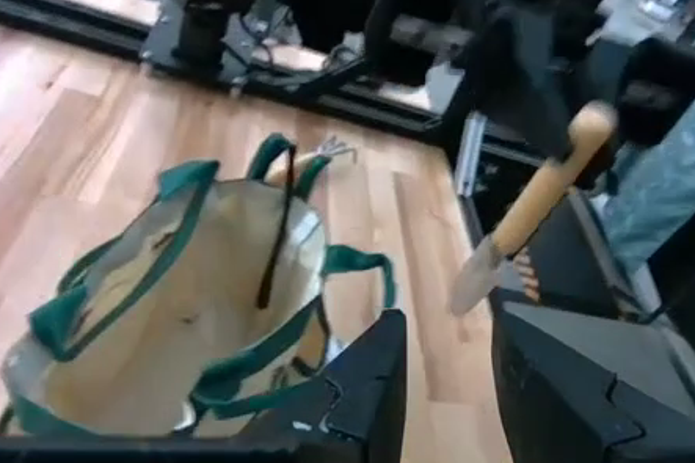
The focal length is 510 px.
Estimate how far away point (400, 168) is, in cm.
72.2
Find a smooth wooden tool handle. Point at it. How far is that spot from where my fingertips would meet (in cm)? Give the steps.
Where the fingertips would meet: pixel (451, 344), depth ≈ 11.0 cm
Smooth wooden tool handle: pixel (593, 124), depth ≈ 22.6 cm
Ahead = object depth - fingertip depth = 22.6 - 11.0 = 11.6 cm
Right of the fingertips ≈ 7.4 cm
Down from the fingertips ≈ -7.7 cm
Straight-line distance = √(ahead² + right² + down²) = √(11.6² + 7.4² + (-7.7)²) = 15.8 cm
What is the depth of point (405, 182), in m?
0.70
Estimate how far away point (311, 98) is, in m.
0.71
